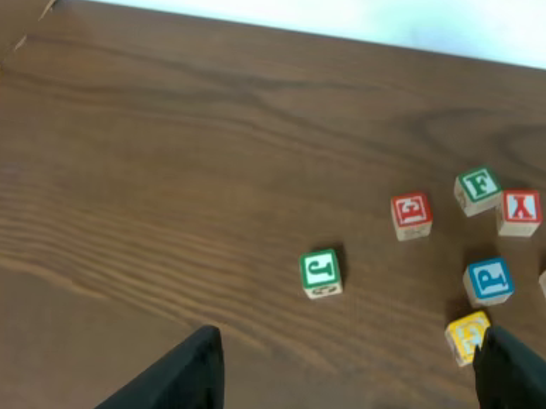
How far away from the viewer does the point at (81, 167) sit?
52.8 cm
In this picture, how far from the camera is the point at (144, 74)?
56.9 cm
Camera-to-point at (203, 48) range?
56.7 cm
